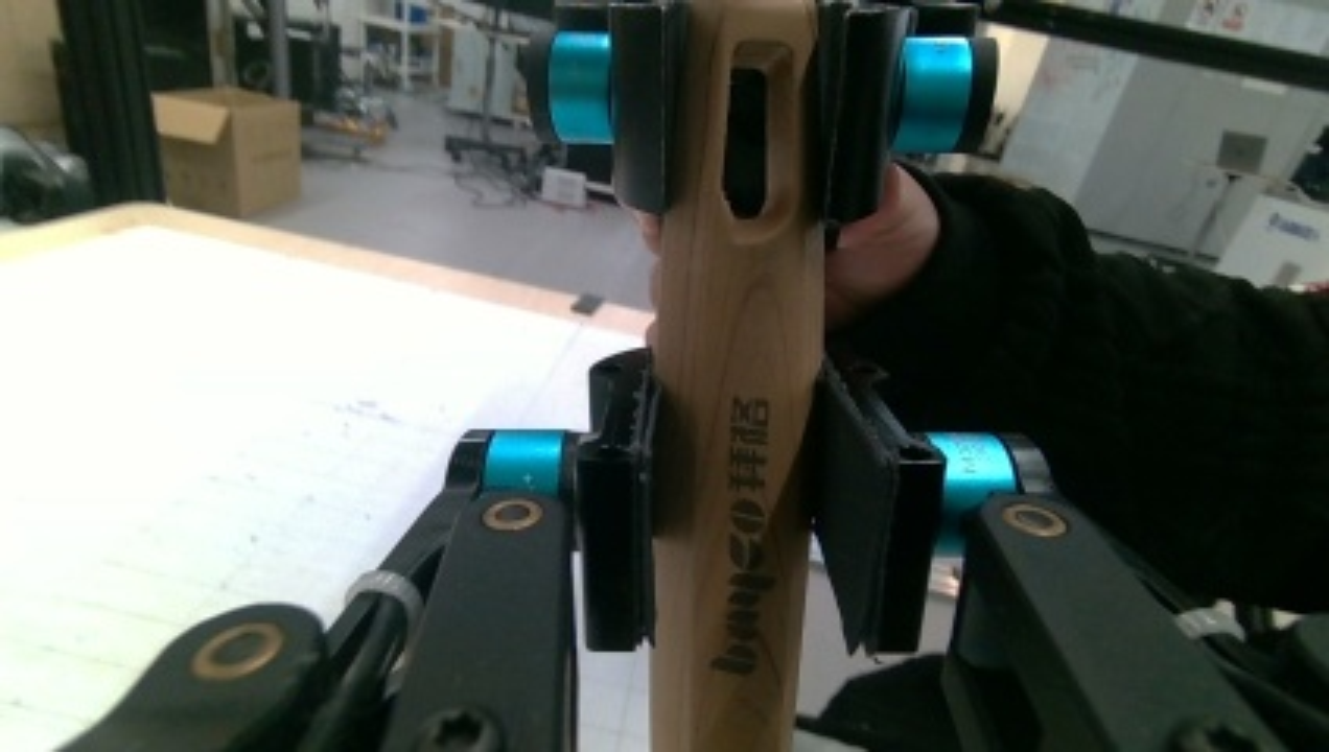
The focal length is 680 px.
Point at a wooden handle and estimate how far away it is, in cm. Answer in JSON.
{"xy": [741, 264], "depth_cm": 8.1}
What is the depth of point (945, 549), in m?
0.078
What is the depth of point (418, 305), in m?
0.535
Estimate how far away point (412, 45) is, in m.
4.346
